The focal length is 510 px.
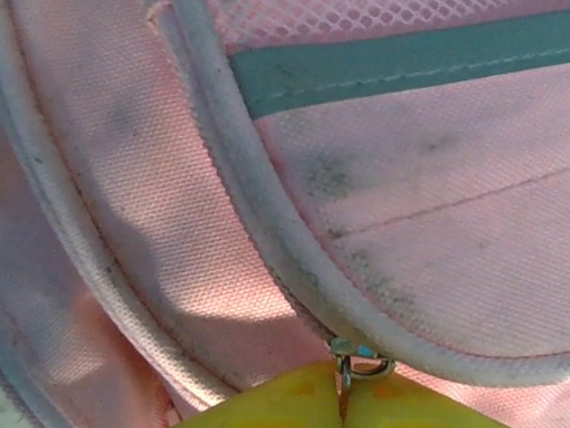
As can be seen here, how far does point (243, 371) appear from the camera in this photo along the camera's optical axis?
0.098m

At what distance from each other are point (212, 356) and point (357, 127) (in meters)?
0.051

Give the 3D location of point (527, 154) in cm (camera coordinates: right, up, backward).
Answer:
(4.0, 1.0, -7.9)

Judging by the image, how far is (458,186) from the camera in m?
0.078

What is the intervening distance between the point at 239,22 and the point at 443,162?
1.44 inches

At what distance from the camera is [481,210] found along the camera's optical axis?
3.11 inches

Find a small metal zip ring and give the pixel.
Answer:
[359, 362]

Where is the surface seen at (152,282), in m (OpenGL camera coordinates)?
(-0.024, -0.012, -0.095)

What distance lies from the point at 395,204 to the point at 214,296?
0.037 metres

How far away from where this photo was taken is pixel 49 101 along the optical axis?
9.0 centimetres

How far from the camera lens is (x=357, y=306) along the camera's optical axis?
0.075m

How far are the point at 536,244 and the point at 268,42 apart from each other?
5.4 centimetres

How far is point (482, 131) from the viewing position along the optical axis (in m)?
0.077

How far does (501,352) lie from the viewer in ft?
0.255

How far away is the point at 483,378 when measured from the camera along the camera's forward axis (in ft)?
0.250
